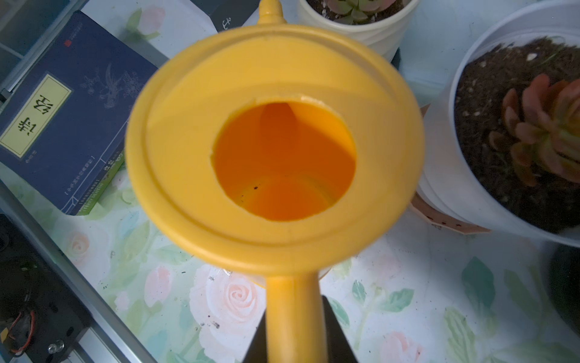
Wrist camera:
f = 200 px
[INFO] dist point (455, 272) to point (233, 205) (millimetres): 255
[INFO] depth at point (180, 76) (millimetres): 67
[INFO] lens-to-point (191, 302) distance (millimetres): 233
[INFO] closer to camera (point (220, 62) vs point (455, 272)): point (220, 62)
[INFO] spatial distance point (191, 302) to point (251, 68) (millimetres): 251
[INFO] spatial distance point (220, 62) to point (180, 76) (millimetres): 14
